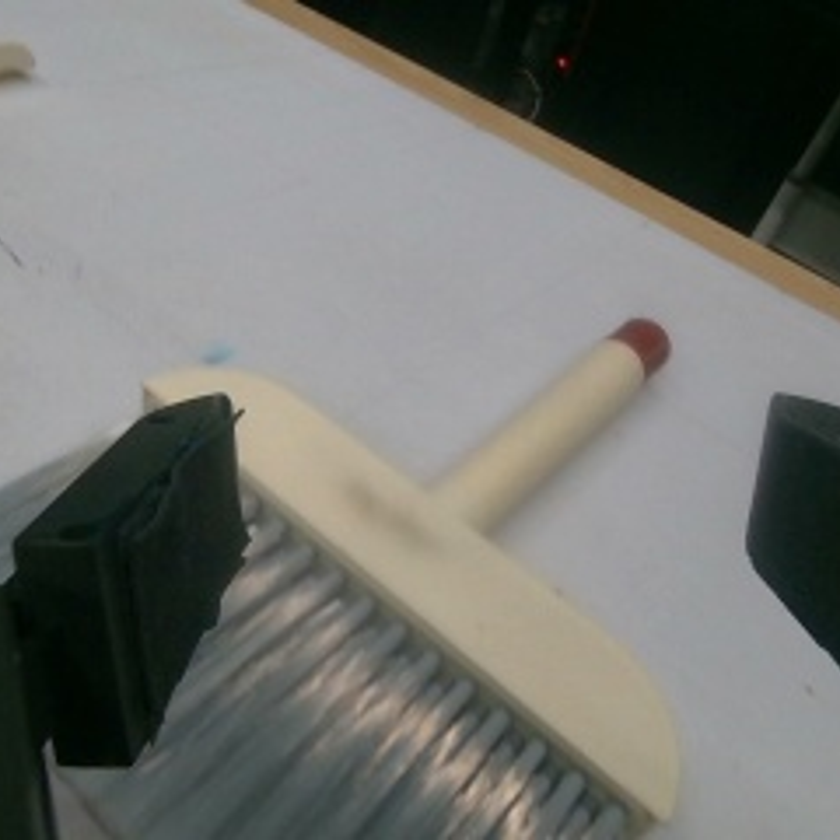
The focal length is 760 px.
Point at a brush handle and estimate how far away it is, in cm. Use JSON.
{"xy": [484, 484], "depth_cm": 21.2}
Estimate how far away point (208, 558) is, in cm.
8.8
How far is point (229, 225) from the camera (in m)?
0.308
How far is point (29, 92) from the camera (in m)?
0.346
